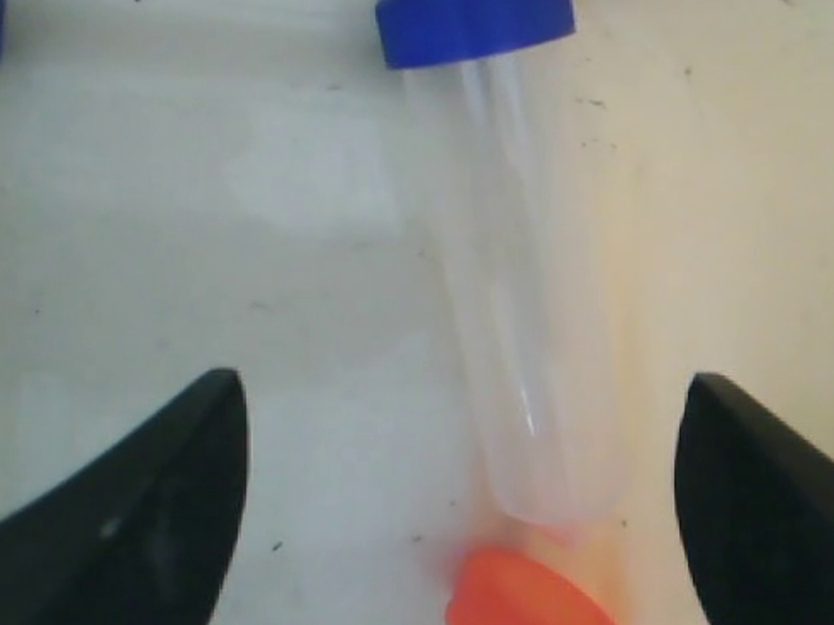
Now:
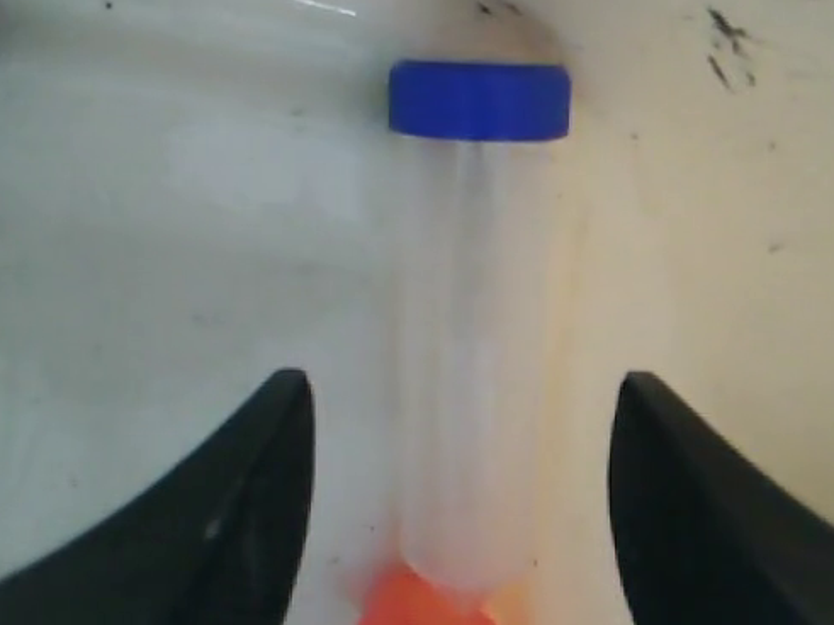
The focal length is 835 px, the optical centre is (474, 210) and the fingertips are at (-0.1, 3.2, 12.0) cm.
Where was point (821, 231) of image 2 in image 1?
out of view
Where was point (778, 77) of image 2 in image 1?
out of view
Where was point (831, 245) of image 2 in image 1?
out of view
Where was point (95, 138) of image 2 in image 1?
[134, 133]
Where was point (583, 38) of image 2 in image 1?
out of view
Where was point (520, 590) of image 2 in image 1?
[612, 550]
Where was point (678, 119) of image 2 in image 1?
[734, 44]
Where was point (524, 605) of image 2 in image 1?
[617, 565]
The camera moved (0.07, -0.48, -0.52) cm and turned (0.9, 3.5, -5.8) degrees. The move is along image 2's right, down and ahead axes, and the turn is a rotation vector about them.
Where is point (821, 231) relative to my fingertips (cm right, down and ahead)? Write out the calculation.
Match in image 1: out of view, so can't triangulate
Depth by eye ≈ 11.8 cm
Right of the camera = (x - centre x) * depth / focal length = (821 - 474) * 11.8 / 835 = 4.9 cm
Down from the camera = (y - centre y) * depth / focal length = (231 - 210) * 11.8 / 835 = 0.3 cm
From the fingertips = (right, down, depth) - fingertips = (4.9, 0.3, 11.8) - (-0.1, 3.2, 12.0) = (5.0, -2.9, -0.2) cm
Between the fingers? no
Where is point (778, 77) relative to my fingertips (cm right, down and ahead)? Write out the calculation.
Match in image 1: out of view, so can't triangulate
Depth by eye ≈ 11.4 cm
Right of the camera = (x - centre x) * depth / focal length = (778 - 474) * 11.4 / 835 = 4.2 cm
Down from the camera = (y - centre y) * depth / focal length = (77 - 210) * 11.4 / 835 = -1.8 cm
From the fingertips = (right, down, depth) - fingertips = (4.2, -1.8, 11.4) - (-0.1, 3.2, 12.0) = (4.3, -5.0, -0.6) cm
Between the fingers? no
